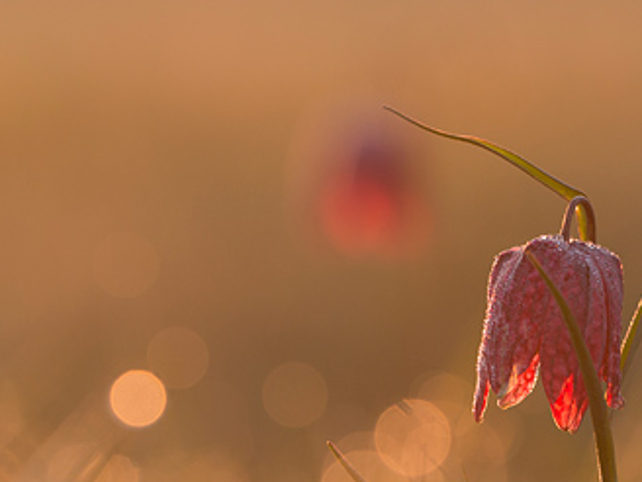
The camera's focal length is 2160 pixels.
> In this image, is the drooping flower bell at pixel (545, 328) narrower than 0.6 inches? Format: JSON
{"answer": false}
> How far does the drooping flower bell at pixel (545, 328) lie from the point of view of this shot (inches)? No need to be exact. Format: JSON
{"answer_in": 17}
